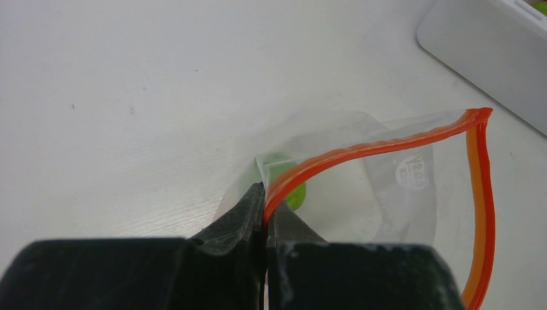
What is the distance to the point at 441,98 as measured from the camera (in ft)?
1.497

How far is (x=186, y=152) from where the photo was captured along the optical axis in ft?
1.211

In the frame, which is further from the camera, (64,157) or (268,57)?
(268,57)

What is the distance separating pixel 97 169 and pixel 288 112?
0.261m

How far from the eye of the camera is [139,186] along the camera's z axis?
13.68 inches

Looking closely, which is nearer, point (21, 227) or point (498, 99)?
point (21, 227)

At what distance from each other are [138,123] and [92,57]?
122 millimetres

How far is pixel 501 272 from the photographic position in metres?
0.383

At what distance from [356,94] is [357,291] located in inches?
17.11

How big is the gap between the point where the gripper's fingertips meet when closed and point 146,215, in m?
0.250

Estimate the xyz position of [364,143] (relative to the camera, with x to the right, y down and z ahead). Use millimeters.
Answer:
(125, -21, 399)

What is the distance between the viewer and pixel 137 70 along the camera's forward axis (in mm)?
394

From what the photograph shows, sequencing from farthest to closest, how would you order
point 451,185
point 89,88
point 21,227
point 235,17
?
point 235,17 > point 451,185 > point 89,88 > point 21,227

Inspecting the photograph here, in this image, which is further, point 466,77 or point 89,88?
point 466,77

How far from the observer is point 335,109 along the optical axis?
0.421 metres

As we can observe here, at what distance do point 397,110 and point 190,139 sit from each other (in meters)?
0.315

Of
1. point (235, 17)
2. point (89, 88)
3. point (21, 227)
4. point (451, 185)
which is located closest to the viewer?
point (21, 227)

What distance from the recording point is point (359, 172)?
39.5cm

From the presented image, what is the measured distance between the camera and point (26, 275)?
0.032m

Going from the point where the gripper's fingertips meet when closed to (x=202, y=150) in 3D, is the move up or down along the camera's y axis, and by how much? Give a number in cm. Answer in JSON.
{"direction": "up", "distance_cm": 2.6}

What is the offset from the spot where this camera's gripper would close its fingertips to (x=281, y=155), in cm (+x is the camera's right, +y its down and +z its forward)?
(1.1, -2.0, 23.5)

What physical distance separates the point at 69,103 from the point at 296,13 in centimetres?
36.4

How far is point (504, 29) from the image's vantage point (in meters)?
0.361

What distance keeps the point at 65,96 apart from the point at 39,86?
3.6cm

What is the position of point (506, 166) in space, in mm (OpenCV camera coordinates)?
(361, 14, 435)

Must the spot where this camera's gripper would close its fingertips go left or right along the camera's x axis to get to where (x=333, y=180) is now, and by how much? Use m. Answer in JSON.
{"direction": "right", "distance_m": 0.082}

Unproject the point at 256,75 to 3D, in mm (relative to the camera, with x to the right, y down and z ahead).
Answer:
(-31, -123, 419)
